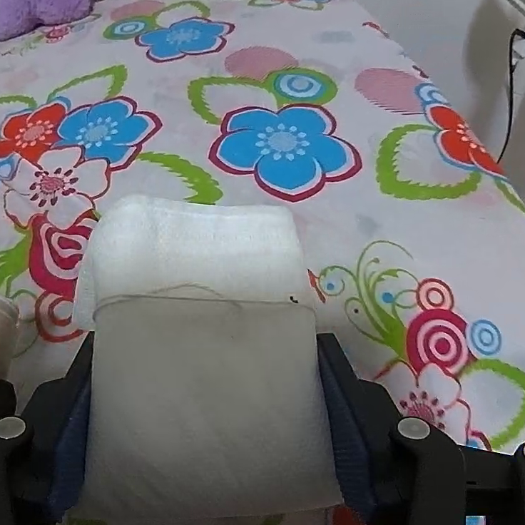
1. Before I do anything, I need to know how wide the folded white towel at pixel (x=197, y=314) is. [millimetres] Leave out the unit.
55
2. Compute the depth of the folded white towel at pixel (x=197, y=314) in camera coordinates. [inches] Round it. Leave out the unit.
4
